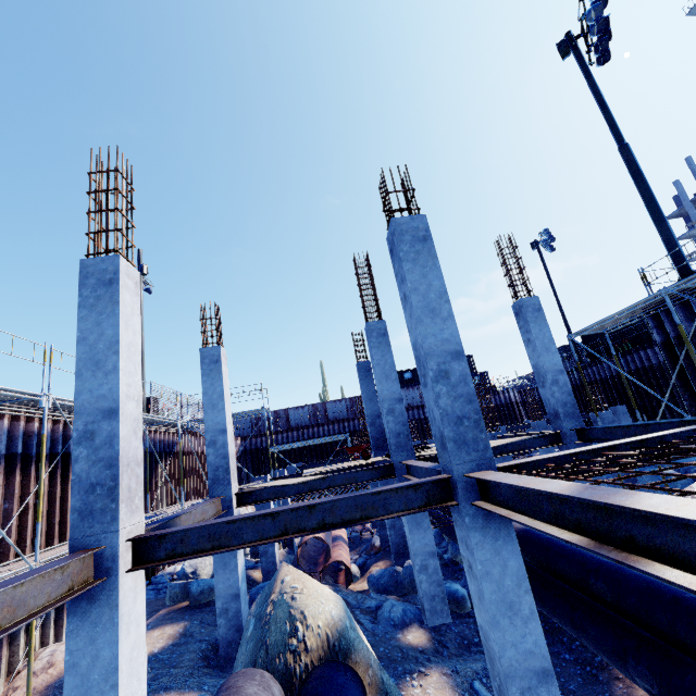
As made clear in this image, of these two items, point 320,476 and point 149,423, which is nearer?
point 320,476

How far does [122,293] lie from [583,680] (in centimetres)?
1131

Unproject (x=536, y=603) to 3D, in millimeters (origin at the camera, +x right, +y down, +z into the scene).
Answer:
(3859, 5216, 7117)

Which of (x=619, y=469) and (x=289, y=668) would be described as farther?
(x=289, y=668)

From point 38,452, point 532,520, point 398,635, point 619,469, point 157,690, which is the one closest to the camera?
point 532,520

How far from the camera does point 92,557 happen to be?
4305 millimetres

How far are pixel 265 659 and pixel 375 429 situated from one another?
9779 mm

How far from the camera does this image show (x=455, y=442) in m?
4.86

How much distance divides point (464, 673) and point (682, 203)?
79581 mm

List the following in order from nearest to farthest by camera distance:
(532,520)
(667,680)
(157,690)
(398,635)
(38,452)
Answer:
1. (532,520)
2. (667,680)
3. (157,690)
4. (398,635)
5. (38,452)

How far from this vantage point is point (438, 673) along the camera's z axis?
7477 millimetres

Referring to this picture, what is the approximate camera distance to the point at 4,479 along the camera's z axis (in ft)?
30.8

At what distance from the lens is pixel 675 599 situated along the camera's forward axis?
4586 millimetres

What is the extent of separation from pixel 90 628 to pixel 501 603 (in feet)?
16.3

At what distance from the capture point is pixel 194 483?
69.5 ft

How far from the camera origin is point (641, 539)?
7.23ft

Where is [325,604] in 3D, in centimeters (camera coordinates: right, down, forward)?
(-36, 415, 564)

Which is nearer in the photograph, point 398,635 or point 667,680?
point 667,680

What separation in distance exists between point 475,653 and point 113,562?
8.66 m

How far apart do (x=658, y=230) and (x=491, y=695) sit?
13939 millimetres

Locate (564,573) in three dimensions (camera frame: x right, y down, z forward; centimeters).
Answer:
(409, 426, 657)

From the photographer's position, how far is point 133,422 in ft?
16.8

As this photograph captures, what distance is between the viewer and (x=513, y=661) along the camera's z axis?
4164 millimetres
